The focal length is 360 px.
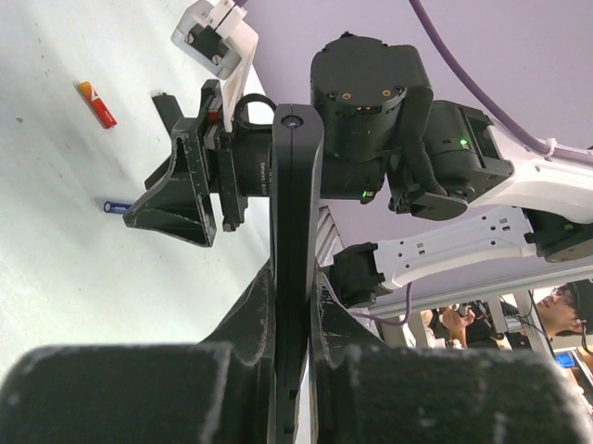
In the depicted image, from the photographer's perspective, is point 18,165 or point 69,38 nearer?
point 18,165

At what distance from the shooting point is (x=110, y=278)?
29.7cm

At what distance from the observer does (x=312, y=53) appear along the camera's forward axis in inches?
29.05

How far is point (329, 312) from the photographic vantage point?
0.322 feet

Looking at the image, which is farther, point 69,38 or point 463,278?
point 463,278

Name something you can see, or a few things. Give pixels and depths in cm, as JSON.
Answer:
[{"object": "blue-purple battery", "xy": [116, 208], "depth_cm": 31.3}, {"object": "remote control", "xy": [295, 213], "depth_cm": 9.0}, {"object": "red battery", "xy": [97, 104], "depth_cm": 32.7}]

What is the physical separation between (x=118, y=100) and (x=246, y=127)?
0.588ft

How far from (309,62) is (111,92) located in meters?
0.49

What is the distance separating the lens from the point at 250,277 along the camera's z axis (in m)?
0.49

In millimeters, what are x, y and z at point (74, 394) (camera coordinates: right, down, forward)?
(-20, 15, 32)

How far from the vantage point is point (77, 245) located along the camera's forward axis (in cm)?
27.9

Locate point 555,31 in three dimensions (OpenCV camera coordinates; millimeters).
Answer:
(434, -328, 609)

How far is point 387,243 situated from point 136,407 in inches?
19.78

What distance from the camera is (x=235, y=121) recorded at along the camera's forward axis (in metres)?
0.26

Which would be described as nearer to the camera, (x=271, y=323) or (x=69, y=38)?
(x=271, y=323)

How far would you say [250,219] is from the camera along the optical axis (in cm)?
53.3

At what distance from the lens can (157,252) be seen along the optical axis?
35.2 centimetres

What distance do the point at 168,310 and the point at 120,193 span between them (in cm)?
11.8
